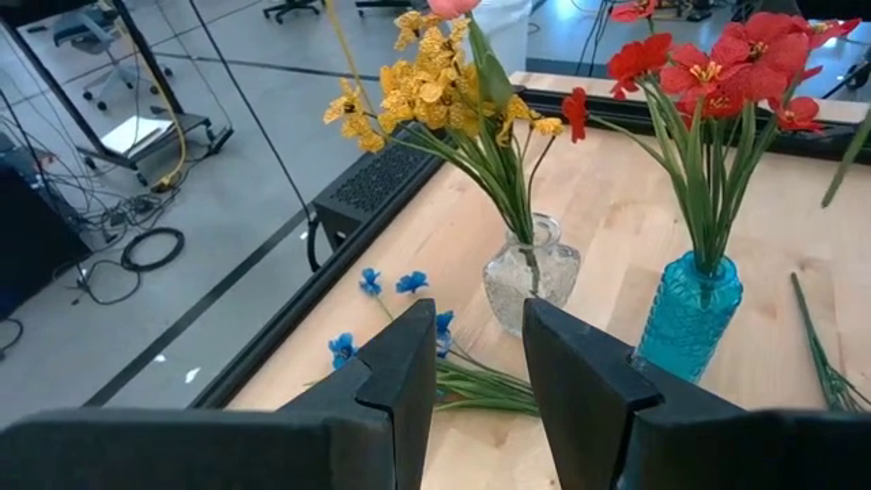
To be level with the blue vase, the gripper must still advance 0.18 m.
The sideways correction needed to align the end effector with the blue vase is 0.17 m right.
